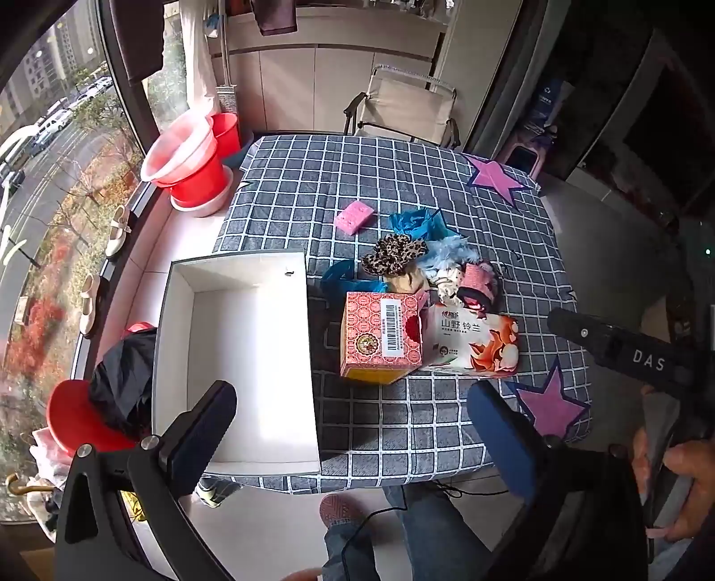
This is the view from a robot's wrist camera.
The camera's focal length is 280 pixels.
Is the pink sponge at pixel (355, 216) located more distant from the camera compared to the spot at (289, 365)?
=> yes
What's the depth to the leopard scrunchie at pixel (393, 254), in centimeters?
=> about 43.1 centimeters
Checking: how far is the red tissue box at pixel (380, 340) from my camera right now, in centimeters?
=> about 26.9 centimeters
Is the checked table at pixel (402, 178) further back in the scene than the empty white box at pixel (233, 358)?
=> yes
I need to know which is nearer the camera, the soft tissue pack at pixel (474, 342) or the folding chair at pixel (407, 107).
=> the soft tissue pack
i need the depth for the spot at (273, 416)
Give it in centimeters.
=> about 35.9 centimeters
